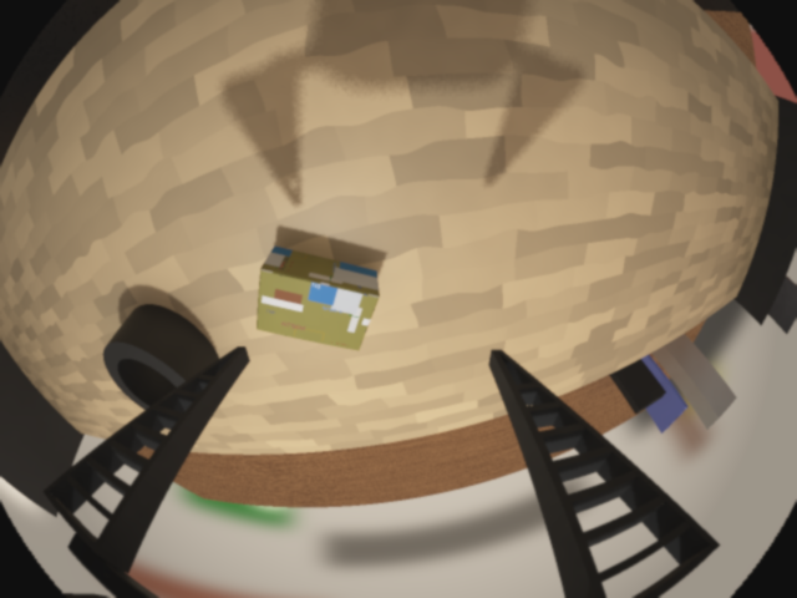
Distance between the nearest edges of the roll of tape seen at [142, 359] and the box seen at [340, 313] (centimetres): 7.6 cm
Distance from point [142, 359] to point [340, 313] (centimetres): 16.1 cm
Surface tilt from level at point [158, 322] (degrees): 90 degrees
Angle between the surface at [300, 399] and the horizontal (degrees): 0 degrees
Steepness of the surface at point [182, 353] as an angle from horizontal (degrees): 90 degrees
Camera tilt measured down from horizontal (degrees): 54 degrees
